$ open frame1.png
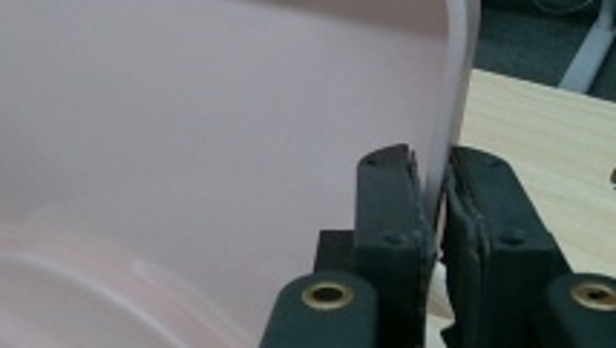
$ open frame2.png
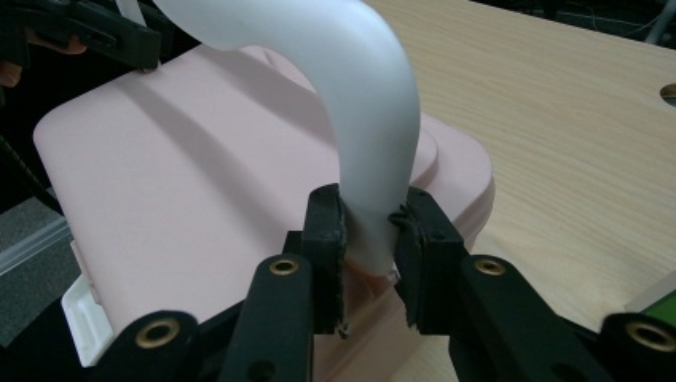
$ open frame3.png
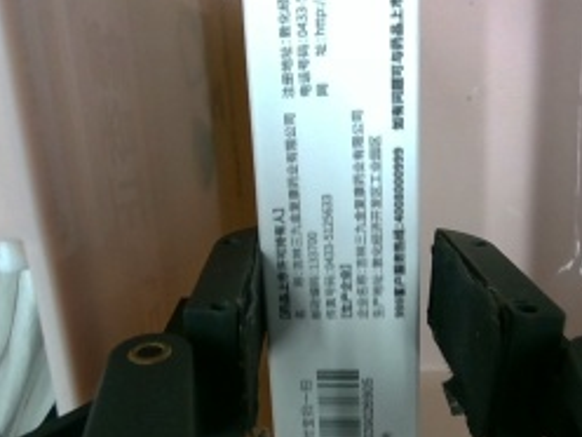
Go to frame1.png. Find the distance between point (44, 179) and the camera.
21.4 cm
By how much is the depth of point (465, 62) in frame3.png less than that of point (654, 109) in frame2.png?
18.2 cm
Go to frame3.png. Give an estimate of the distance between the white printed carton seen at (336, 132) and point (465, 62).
10.3 cm
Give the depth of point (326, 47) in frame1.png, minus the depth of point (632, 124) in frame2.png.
-20.3 cm
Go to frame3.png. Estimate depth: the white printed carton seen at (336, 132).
8.5 cm
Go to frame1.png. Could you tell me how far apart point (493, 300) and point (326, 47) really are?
7.7 cm
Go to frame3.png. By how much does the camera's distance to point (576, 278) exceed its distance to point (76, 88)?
11.0 cm
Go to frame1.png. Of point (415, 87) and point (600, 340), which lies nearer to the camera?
point (600, 340)
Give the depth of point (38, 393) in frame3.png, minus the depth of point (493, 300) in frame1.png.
20.6 cm
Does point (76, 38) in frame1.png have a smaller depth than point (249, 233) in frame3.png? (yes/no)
no
